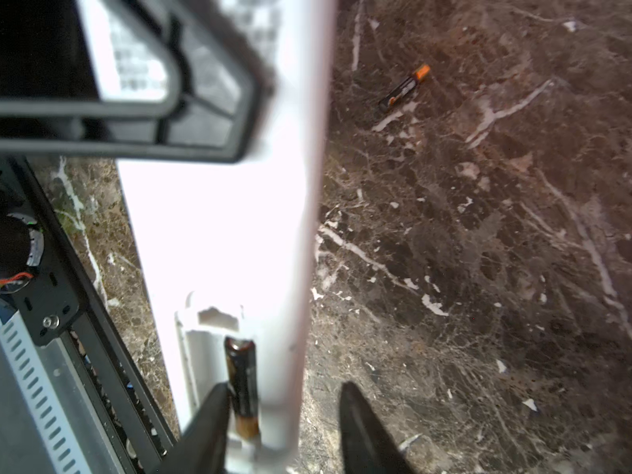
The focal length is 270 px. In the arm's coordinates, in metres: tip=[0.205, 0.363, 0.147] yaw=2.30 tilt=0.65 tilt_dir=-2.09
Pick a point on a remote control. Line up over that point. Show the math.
Remote control: pixel (227, 245)
Going straight down, the gripper lands at: (279, 398)
Gap right in the image: about -0.003 m
Gap up in the image: about 0.046 m
Image right, in the arm's axes = (cos(yaw), sin(yaw)) = (cos(2.30), sin(2.30)) = (-0.666, 0.746)
Image up, in the arm's axes = (-sin(yaw), cos(yaw)) = (-0.746, -0.666)
Move = gap right * image right + gap up * image up = -0.003 * (-0.666, 0.746) + 0.046 * (-0.746, -0.666) = (-0.032, -0.033) m
Goal = tip + move = (0.205, 0.363) + (-0.032, -0.033) = (0.173, 0.330) m
Distance to move = sqrt((-0.032)^2 + (-0.033)^2) = 0.046 m
Lined up to begin with (within 0.02 m)? 0.046 >= 0.02, so no
